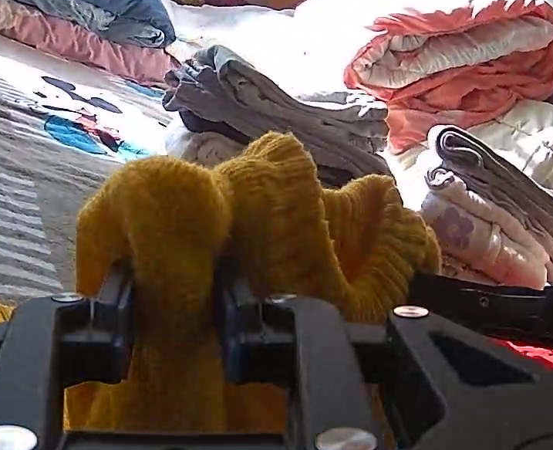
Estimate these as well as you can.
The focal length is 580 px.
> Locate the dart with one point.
I don't see the dart anywhere in the frame.
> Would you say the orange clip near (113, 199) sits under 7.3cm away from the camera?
I don't see the orange clip anywhere in the frame.
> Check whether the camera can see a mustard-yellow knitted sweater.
yes
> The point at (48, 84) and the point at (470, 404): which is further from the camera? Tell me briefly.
That's the point at (48, 84).
